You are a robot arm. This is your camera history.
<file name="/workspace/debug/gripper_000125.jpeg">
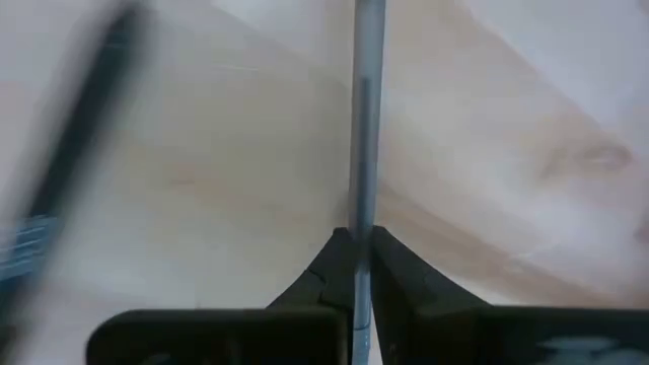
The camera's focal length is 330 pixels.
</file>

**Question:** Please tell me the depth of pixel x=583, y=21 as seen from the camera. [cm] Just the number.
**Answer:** 12.4

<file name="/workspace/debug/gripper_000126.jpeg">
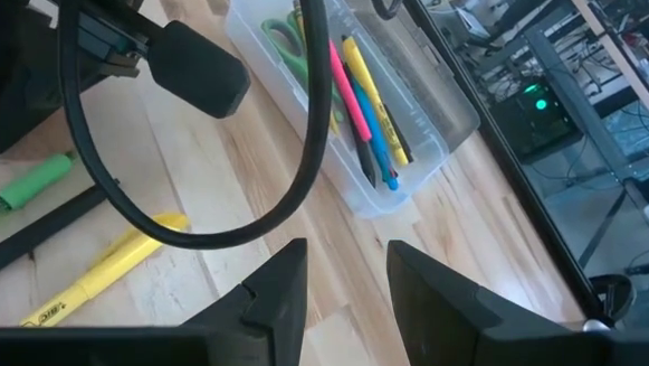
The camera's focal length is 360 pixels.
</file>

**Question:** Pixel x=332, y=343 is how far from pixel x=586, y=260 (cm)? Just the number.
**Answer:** 326.3

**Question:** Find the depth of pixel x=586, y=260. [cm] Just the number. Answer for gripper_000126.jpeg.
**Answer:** 277.7

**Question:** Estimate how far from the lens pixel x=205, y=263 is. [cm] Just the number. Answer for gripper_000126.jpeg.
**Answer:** 21.1

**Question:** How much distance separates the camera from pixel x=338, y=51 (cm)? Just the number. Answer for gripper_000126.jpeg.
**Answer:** 37.5

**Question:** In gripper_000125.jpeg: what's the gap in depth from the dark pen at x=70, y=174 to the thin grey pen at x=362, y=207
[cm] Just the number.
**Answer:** 2.9

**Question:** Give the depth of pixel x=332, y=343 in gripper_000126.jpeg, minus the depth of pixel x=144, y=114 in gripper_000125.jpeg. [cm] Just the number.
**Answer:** 14.5

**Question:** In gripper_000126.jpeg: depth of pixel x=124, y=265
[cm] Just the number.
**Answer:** 17.7

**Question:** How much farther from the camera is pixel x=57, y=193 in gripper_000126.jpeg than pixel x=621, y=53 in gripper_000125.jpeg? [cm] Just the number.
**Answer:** 4.8

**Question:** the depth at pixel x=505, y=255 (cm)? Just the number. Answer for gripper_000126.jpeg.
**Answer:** 42.3

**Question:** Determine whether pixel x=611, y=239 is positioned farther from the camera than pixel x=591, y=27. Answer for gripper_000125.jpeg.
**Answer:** Yes

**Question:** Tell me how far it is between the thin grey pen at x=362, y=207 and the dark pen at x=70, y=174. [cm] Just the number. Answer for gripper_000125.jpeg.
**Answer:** 9.0

